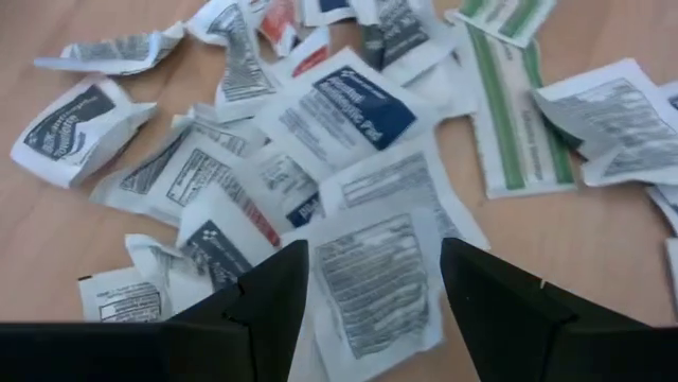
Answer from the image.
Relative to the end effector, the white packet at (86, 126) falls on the left.
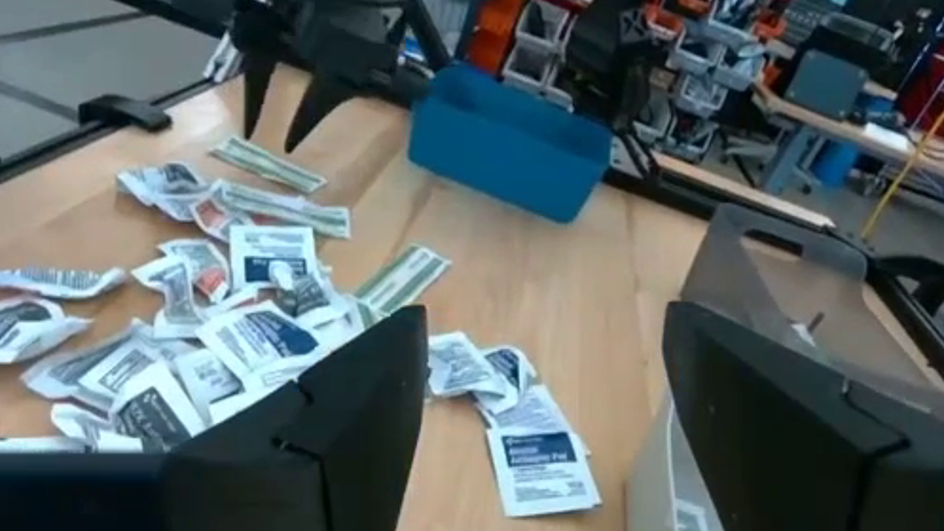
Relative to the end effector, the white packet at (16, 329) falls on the left.
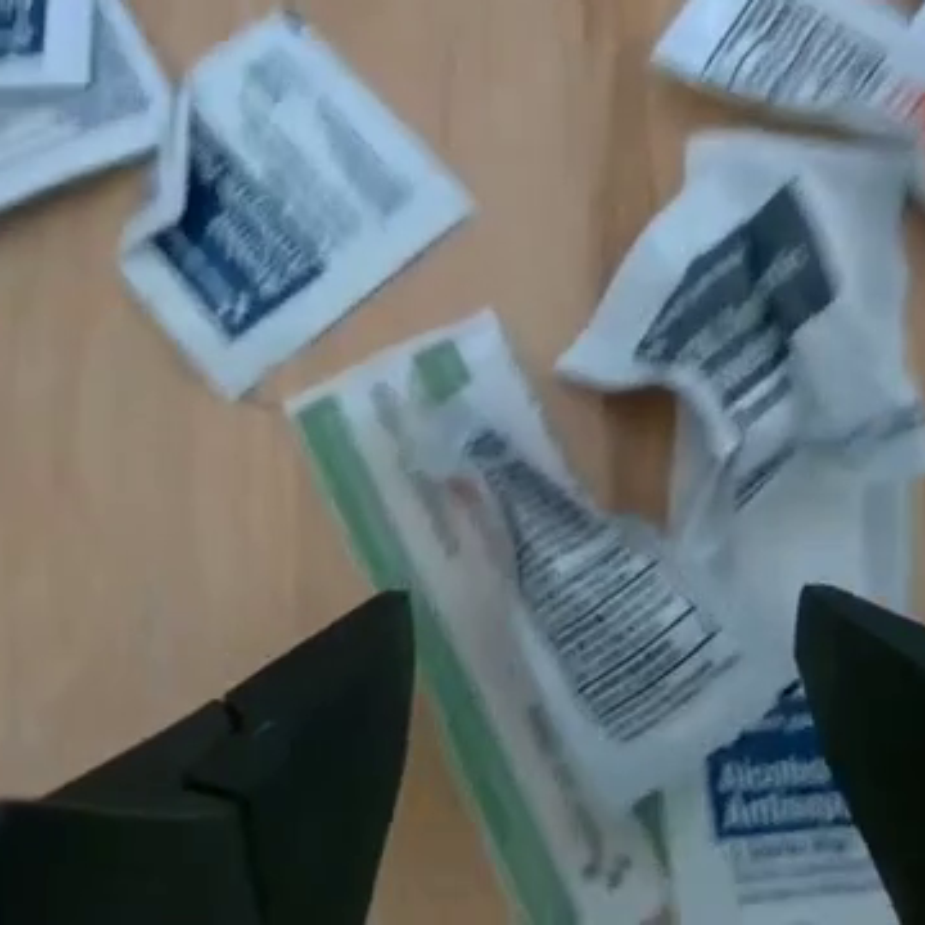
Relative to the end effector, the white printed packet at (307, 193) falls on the left.
